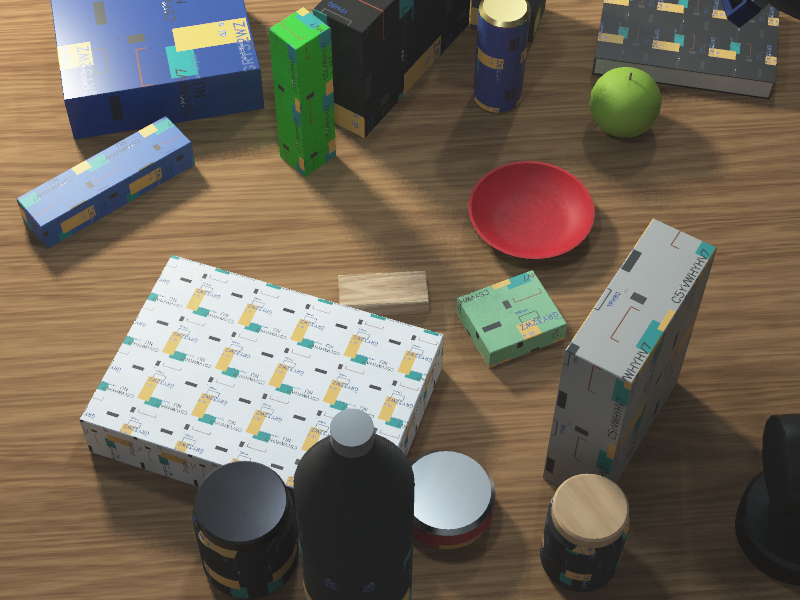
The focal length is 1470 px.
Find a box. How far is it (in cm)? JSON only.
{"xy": [627, 355], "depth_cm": 116.1}
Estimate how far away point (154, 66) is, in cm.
154.6
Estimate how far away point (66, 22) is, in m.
1.584
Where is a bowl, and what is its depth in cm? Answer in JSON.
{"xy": [531, 209], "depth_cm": 151.1}
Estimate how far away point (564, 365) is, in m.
1.180
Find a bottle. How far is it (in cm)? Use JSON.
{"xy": [355, 514], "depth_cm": 103.2}
